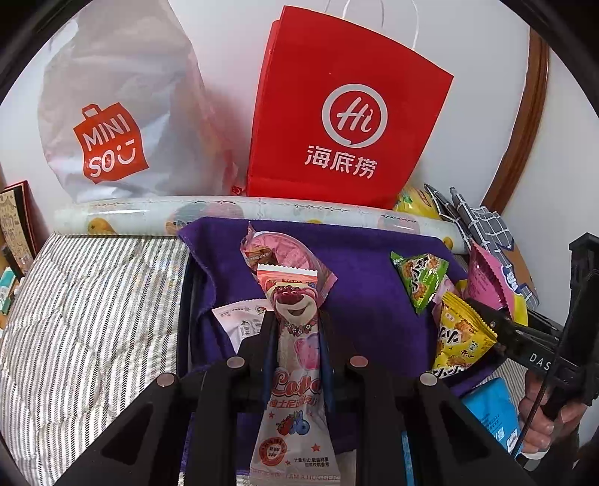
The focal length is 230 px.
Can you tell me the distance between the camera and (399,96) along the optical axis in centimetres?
20.5

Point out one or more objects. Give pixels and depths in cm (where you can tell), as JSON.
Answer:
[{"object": "green packet", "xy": [422, 276], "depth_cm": 22.5}, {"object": "purple cloth", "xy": [359, 261], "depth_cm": 26.1}, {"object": "yellow packet", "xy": [458, 340], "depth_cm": 14.7}, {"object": "printed roll", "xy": [149, 221], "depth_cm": 20.1}, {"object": "tall pink bear-print snack packet", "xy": [294, 373], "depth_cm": 9.2}, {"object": "white Miniso plastic bag", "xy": [112, 111]}]

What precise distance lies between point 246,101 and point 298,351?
13.88 inches

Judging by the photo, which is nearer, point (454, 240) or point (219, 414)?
point (219, 414)

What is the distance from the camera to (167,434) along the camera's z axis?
4.3cm

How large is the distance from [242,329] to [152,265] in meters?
0.126

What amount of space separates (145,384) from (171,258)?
0.429 feet

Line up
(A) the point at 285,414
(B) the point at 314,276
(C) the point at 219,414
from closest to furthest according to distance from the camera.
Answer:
1. (C) the point at 219,414
2. (A) the point at 285,414
3. (B) the point at 314,276

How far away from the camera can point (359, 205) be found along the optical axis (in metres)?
0.314

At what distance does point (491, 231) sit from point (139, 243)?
0.659 m

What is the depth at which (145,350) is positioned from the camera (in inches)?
5.54

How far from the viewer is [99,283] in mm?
164

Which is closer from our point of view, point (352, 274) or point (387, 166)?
point (352, 274)

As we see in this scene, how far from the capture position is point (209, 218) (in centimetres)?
20.9

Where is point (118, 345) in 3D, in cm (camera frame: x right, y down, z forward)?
(-14.1, 6.9, 13.4)

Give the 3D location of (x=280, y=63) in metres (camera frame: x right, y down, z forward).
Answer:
(-0.016, -0.204, 0.174)

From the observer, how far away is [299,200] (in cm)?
25.5

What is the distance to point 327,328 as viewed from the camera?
100mm
